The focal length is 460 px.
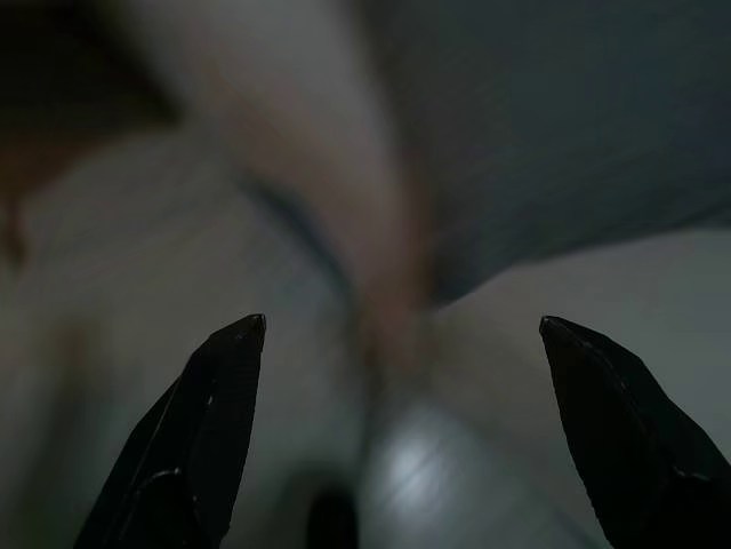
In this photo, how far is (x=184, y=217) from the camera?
818 millimetres

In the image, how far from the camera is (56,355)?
0.786 meters

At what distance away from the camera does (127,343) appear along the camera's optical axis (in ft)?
2.543

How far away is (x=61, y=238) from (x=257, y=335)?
0.871 meters

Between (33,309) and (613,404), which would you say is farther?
(33,309)

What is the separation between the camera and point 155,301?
77.9 centimetres

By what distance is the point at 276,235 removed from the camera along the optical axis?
32.20 inches

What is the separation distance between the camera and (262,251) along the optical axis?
0.803 metres

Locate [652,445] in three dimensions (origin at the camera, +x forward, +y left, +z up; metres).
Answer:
(0.069, -0.043, -0.027)

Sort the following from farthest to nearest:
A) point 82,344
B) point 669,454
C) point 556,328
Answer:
point 82,344 → point 556,328 → point 669,454

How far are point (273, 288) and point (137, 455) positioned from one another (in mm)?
714

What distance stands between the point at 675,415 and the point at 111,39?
0.712 meters

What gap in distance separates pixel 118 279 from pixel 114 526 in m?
0.829

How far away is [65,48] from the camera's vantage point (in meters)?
0.923

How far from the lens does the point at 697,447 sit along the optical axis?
68 mm

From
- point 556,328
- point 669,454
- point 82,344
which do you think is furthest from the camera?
point 82,344

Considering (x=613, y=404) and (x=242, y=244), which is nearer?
(x=613, y=404)

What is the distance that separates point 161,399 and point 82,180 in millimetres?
937

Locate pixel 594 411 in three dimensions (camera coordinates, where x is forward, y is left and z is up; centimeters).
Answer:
(8.7, -4.3, -2.7)

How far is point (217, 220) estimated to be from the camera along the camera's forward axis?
2.695ft

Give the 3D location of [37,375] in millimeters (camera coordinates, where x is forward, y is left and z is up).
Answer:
(783, 556, -183)

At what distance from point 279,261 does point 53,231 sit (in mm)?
407

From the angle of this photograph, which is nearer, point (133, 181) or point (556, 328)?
point (556, 328)
